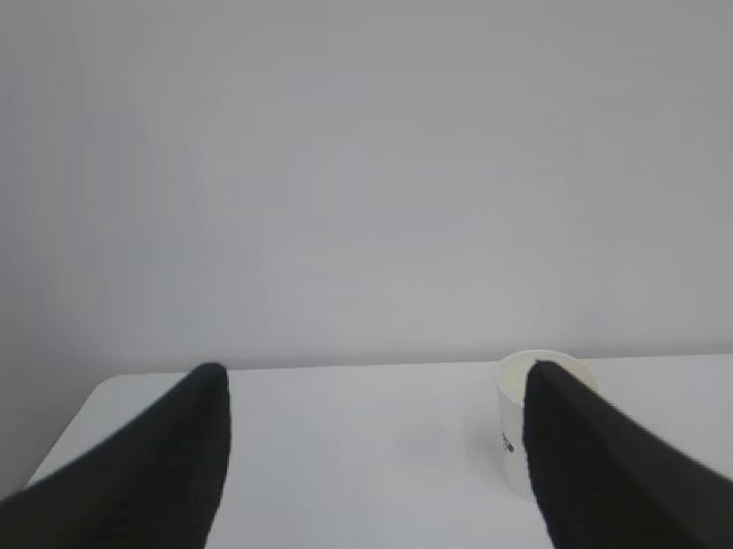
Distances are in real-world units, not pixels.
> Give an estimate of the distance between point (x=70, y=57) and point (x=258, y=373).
about 38.6 centimetres
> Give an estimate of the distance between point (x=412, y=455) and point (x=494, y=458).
about 7.8 centimetres
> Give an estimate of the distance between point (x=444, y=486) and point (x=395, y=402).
about 11.9 centimetres
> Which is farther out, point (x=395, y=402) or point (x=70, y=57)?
point (x=395, y=402)
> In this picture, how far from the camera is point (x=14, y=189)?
about 58.6 centimetres
